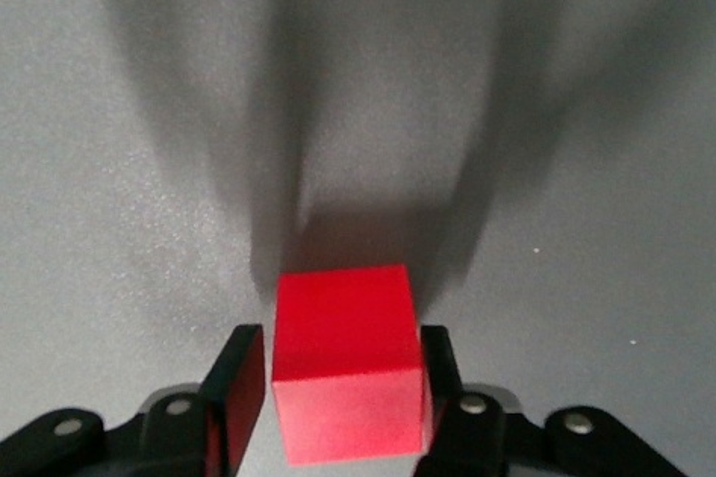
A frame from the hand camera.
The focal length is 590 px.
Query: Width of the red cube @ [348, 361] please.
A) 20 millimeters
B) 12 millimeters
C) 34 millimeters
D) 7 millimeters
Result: C) 34 millimeters
